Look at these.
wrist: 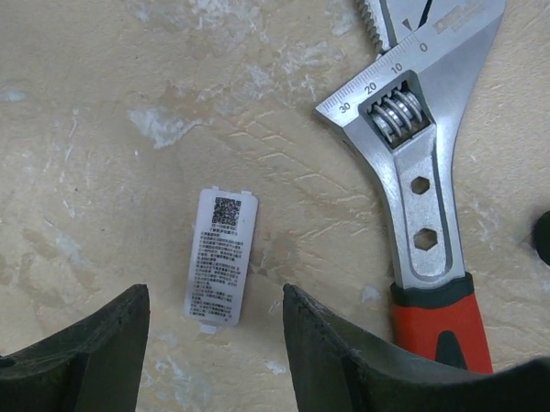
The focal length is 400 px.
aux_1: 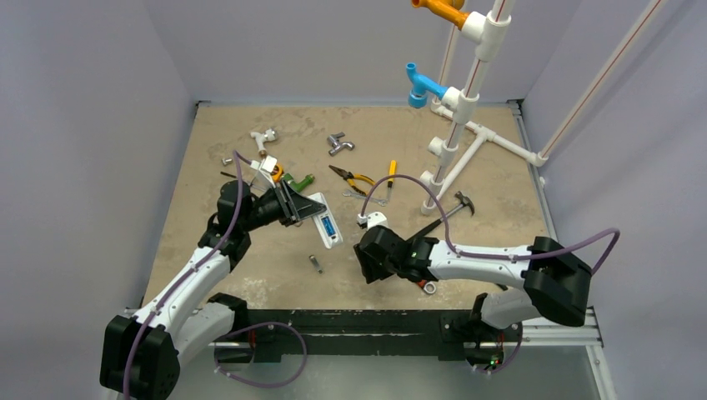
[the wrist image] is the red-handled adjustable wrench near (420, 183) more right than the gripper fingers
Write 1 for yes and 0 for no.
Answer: 1
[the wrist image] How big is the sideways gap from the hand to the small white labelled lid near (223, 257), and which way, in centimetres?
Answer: 0.3 right
